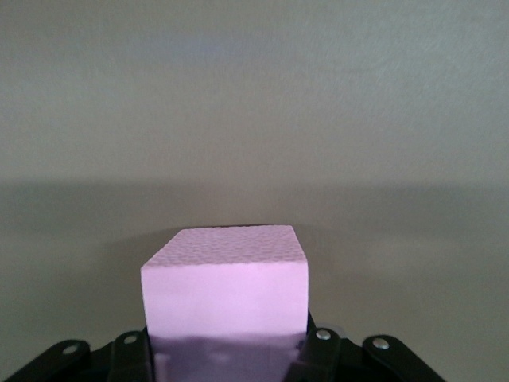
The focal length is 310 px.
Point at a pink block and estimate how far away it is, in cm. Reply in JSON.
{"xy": [225, 290], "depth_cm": 10.9}
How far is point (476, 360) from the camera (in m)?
0.195
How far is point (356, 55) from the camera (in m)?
0.164
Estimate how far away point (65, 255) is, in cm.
17.7
